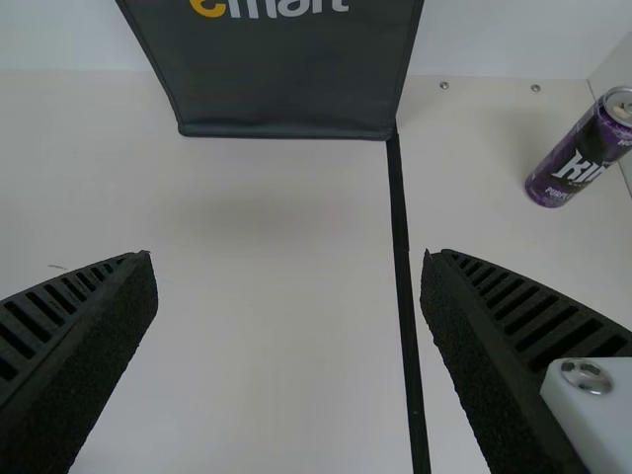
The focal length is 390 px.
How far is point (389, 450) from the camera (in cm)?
38.0
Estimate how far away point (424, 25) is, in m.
0.527
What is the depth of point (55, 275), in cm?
45.1
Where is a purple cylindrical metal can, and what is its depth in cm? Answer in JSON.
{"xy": [599, 138], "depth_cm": 38.9}
